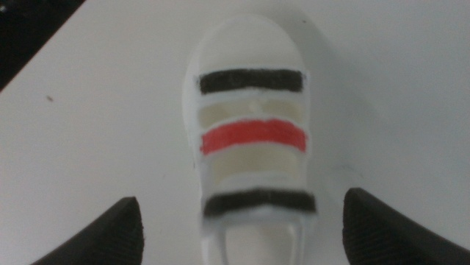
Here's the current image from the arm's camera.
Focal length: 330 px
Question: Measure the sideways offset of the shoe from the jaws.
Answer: right 0.002 metres

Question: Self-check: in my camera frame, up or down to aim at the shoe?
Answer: up

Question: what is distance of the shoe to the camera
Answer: 0.127 metres

